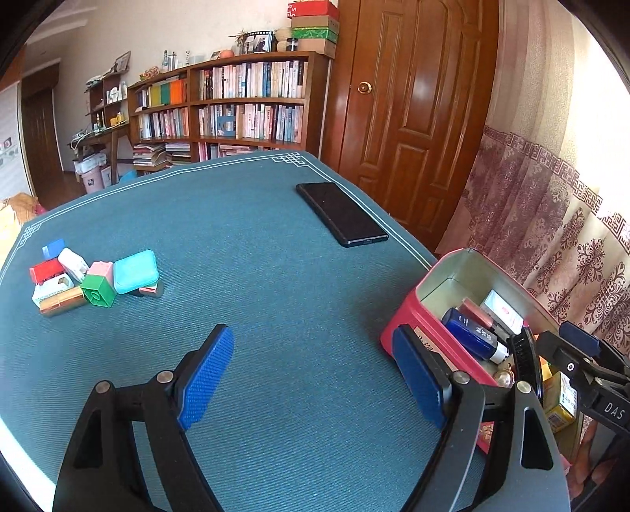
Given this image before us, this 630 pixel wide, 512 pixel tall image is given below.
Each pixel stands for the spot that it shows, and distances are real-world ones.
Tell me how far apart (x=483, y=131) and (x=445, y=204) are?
0.499 m

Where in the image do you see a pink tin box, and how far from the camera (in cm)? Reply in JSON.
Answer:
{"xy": [409, 310], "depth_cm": 16.3}

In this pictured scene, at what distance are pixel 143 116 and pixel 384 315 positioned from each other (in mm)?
2191

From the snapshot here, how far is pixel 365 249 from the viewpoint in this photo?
302mm

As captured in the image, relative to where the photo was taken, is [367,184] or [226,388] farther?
[367,184]

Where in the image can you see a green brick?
(97, 291)

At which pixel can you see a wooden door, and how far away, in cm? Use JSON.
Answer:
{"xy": [409, 117], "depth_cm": 101.9}

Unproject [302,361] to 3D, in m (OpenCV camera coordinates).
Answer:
(-0.007, 0.081, 0.189)

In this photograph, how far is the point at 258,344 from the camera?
0.195 m

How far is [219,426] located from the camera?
14.0cm

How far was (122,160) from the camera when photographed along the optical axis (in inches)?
65.12

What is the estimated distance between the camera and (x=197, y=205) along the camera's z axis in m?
0.340

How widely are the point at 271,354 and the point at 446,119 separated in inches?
52.56

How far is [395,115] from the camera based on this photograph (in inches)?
40.84

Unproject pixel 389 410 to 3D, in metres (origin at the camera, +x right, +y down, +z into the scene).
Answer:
(0.063, 0.119, 0.162)

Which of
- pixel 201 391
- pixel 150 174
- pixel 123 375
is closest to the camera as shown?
pixel 201 391

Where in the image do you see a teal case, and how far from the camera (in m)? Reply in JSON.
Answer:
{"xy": [136, 271], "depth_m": 0.192}

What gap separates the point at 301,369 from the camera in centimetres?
18.4

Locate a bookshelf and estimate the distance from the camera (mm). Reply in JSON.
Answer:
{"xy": [236, 110], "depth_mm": 1154}

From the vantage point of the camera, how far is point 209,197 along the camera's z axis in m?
0.360

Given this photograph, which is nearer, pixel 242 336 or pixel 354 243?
pixel 242 336

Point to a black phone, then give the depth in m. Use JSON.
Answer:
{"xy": [340, 214], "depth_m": 0.338}

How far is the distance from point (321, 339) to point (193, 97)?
162.6cm
